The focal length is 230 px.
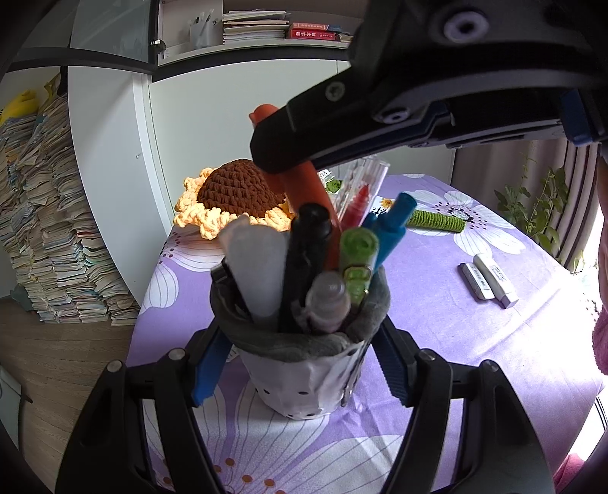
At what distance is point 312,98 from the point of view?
0.157ft

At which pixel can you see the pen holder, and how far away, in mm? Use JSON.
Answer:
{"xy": [304, 364], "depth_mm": 70}

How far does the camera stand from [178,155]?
53.7 centimetres

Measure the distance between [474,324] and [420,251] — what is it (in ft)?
0.396

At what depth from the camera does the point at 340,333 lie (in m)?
0.070

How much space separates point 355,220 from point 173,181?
66.0cm

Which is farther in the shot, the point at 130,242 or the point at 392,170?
the point at 392,170

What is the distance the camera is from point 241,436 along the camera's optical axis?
10.7cm

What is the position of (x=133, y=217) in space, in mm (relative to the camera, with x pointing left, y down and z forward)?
(482, -87, 521)

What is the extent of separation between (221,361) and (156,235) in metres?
0.628

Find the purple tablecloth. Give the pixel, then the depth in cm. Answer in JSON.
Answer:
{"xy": [475, 342], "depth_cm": 15.0}

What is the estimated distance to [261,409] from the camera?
125mm

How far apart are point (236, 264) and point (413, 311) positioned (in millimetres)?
180

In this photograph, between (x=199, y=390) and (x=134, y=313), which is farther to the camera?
(x=134, y=313)

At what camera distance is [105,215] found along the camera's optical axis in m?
0.485

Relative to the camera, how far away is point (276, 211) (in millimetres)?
286

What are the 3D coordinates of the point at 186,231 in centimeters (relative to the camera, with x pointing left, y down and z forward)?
(18.3, -2.6, 32.5)

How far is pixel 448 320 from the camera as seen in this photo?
0.175 m

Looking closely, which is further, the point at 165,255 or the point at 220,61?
the point at 220,61
